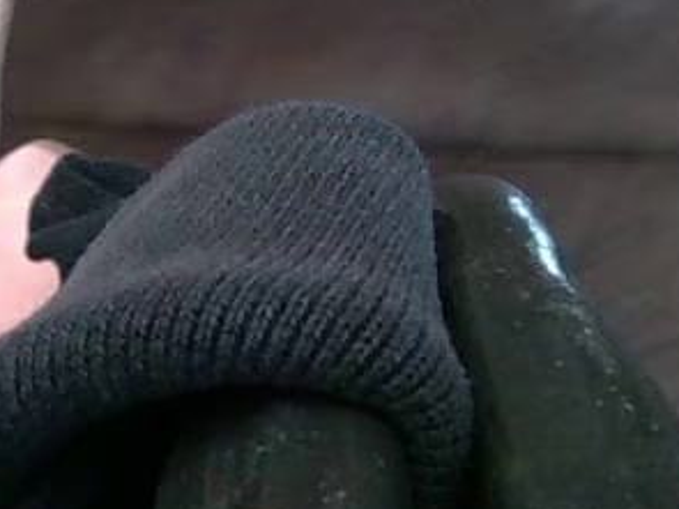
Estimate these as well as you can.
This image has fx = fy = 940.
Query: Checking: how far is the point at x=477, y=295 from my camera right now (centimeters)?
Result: 7.4 centimeters
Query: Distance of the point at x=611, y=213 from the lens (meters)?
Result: 0.883 meters
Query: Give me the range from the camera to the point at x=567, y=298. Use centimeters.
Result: 7.7 centimeters
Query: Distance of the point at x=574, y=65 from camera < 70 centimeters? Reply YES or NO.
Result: NO
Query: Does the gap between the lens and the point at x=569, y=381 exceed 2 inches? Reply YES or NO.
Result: YES
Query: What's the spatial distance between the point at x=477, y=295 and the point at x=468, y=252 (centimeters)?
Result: 0.8 centimeters
